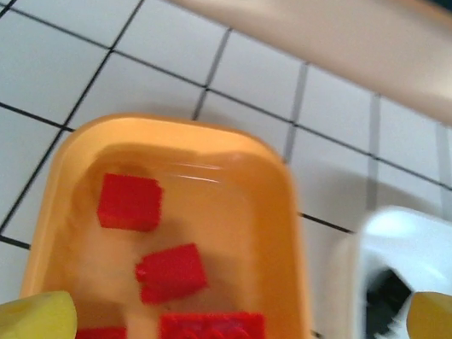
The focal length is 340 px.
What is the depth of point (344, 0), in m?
0.345
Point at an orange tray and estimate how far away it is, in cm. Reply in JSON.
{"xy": [292, 235], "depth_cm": 23.3}
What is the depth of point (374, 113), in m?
0.407
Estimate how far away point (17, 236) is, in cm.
23.9
